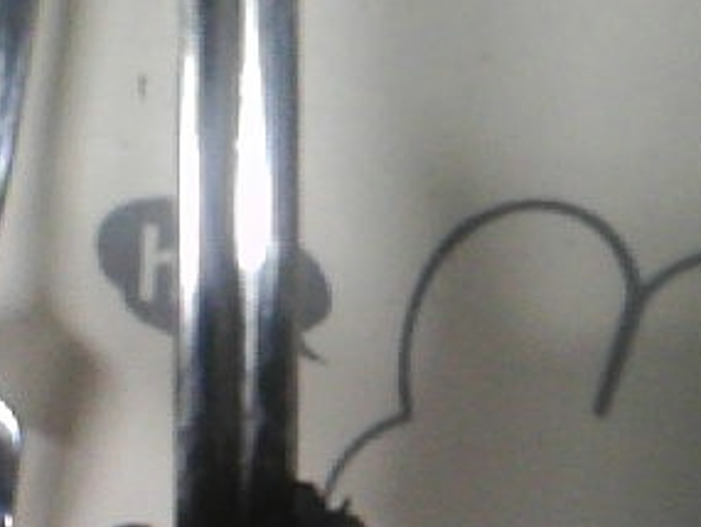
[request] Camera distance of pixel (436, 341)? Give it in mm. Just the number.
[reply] 150
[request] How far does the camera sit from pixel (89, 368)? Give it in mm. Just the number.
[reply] 161
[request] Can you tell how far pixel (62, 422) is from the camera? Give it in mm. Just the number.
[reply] 163
